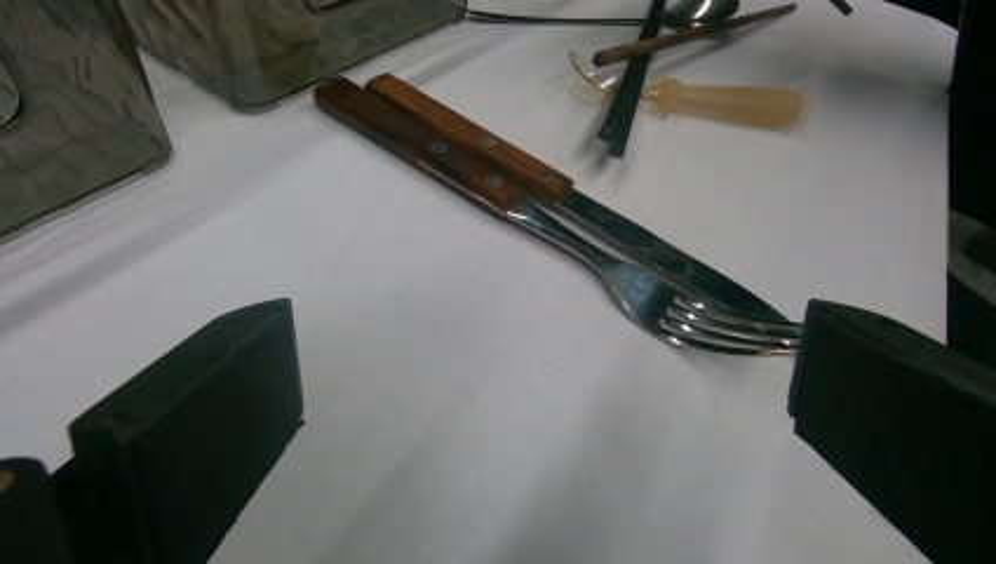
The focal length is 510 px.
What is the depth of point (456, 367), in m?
0.149
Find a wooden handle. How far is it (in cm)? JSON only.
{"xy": [548, 184], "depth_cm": 19.1}
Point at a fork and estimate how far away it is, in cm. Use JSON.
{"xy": [644, 297], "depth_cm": 17.2}
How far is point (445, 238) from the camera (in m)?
0.180
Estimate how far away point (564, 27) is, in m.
0.303
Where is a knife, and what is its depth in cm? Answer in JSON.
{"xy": [687, 273], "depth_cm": 17.9}
